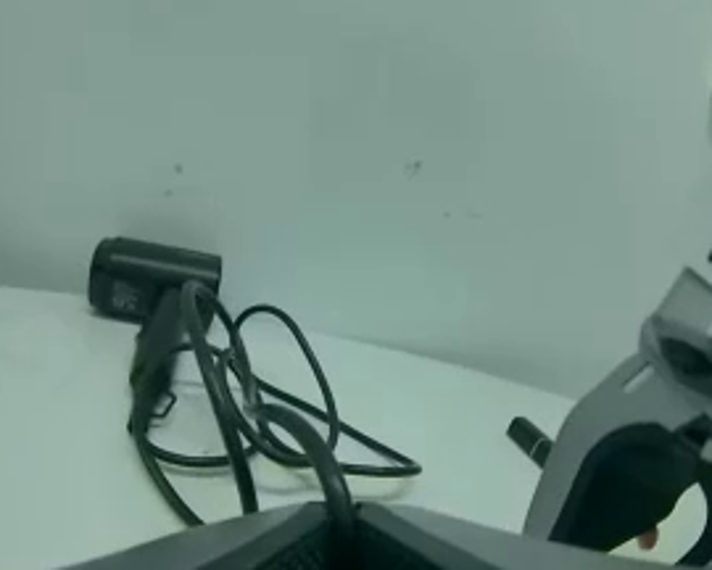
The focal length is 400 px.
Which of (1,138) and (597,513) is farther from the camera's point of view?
(1,138)

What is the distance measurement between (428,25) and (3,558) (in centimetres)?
52.9

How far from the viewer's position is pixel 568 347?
561 mm

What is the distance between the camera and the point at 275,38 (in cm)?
35.8

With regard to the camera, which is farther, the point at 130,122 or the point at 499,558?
the point at 130,122

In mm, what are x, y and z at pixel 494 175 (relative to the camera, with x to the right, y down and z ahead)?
(165, -132, 457)

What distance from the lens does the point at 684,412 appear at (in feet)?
0.363

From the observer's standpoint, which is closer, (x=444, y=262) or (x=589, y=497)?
(x=589, y=497)

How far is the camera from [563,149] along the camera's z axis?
18.51 inches

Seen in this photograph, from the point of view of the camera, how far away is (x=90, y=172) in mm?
346

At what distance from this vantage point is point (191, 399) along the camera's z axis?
0.256m

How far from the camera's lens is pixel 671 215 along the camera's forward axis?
1.812 ft

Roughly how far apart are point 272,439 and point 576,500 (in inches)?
6.81

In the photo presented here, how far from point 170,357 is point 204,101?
0.254m

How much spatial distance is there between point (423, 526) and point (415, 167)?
395 mm

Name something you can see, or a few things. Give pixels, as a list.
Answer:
- cable (288, 426)

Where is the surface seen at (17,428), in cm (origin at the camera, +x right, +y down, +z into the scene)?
(-18.5, 7.7, 16.8)

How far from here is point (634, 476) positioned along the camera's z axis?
0.127 metres
